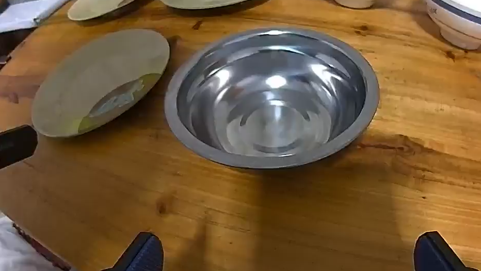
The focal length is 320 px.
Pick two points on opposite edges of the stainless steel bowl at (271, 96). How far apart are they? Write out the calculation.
Physical size ≈ 12.7 cm
Edge pixels: (164, 101), (378, 96)
Size in the image = sqrt((378 - 164)^2 + (101 - 96)^2) = 214 px
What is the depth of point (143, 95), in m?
0.226
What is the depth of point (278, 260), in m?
0.159
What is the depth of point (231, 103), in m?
0.219
